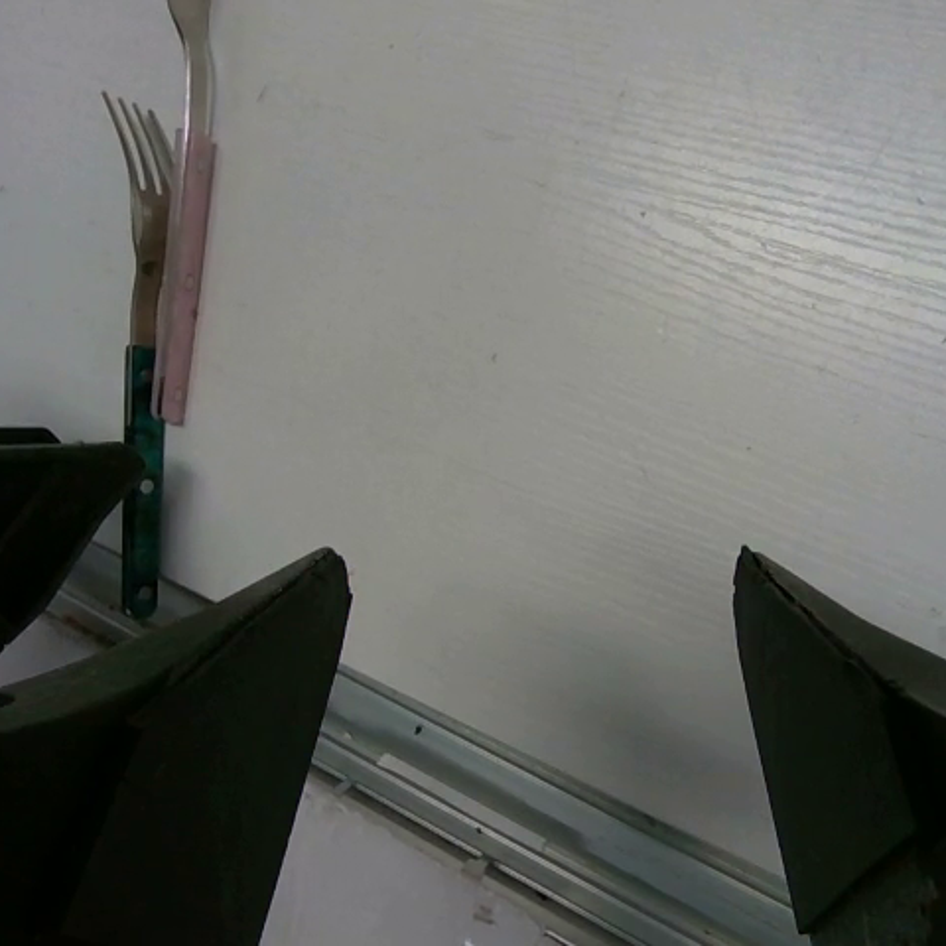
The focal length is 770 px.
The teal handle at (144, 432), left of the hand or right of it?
Left, judging by the image.

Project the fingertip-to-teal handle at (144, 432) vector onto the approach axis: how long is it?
Roughly 13.6 centimeters.

